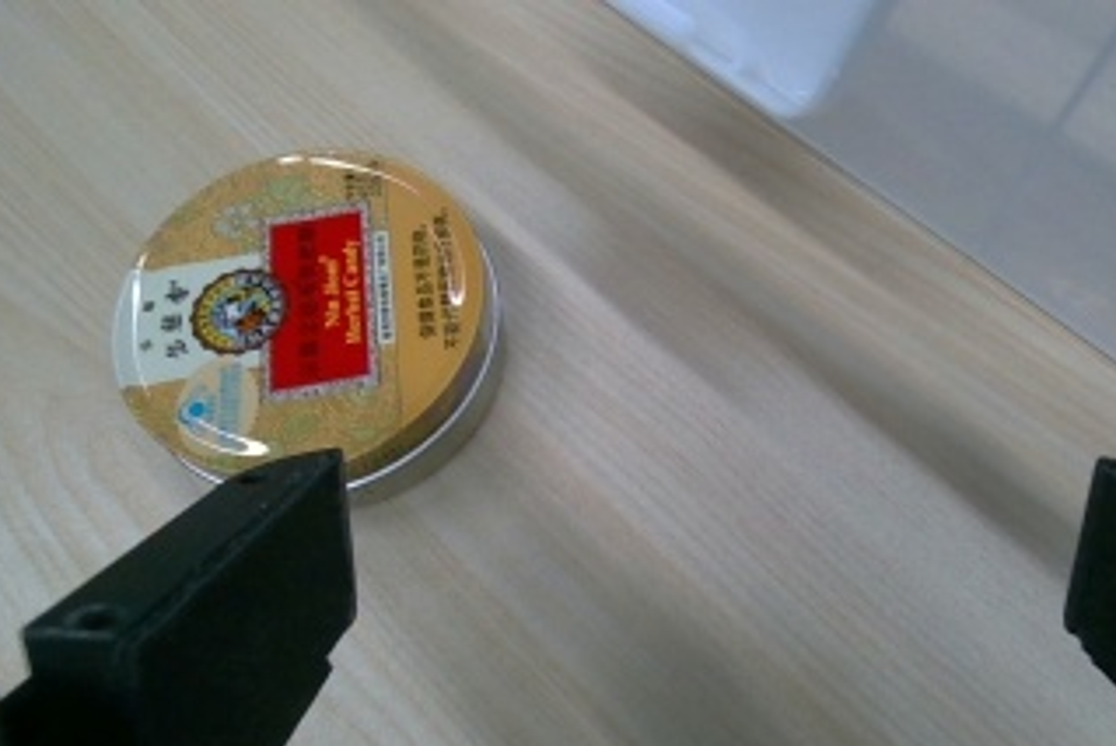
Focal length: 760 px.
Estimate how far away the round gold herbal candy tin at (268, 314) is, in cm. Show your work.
Physical size ≈ 7.1 cm
Opposite edges: (119, 303), (499, 331)
Apparent size = √((499 - 119)² + (331 - 303)²) = 381 px
Depth = focal length · physical size / apparent size = 760 · 7.1 / 381 = 14.2 cm
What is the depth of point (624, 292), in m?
0.167
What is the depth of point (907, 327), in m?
0.163
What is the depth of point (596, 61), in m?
0.191
